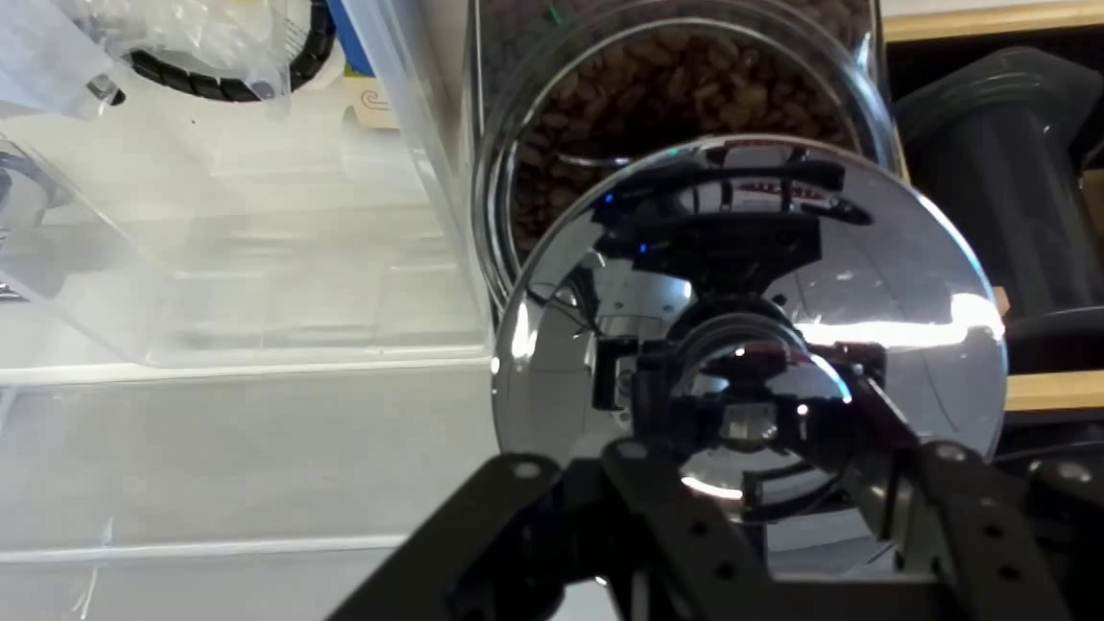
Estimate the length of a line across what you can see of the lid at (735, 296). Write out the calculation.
True span ≈ 11.7 cm
Edge pixels: (511, 301), (990, 292)
Span in pixels = √((990 − 511)² + (301 − 292)²) = 479 px
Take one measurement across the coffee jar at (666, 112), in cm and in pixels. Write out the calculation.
True span ≈ 11.6 cm
Edge pixels: (472, 179), (848, 50)
Span in pixels = √((848 − 472)² + (179 − 50)²) = 398 px
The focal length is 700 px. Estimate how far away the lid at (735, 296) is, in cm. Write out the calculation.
Distance from the camera = focal length × true span ÷ span in pixels = 700 × 11.7 ÷ 479 = 17.1 cm
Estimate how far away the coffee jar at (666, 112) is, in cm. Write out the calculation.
Distance from the camera = focal length × true span ÷ span in pixels = 700 × 11.6 ÷ 398 = 20.4 cm
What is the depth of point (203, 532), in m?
0.38
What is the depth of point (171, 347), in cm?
40.3
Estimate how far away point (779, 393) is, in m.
0.16
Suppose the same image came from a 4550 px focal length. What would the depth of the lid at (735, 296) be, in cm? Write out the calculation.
Distance from the camera = focal length × true span ÷ span in pixels = 4550 × 11.7 ÷ 479 = 111.1 cm
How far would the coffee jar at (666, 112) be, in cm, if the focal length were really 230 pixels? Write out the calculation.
Distance from the camera = focal length × true span ÷ span in pixels = 230 × 11.6 ÷ 398 = 6.7 cm
